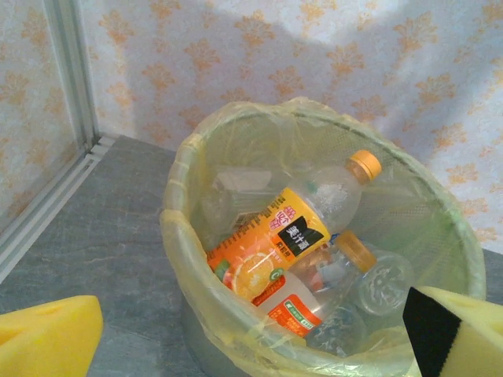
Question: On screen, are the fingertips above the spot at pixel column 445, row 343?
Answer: Yes.

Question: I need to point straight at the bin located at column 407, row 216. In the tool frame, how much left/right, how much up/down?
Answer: 164 millimeters to the right; 95 millimeters down.

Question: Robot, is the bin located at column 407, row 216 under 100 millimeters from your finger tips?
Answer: No.

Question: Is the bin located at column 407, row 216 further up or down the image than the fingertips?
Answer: Up.

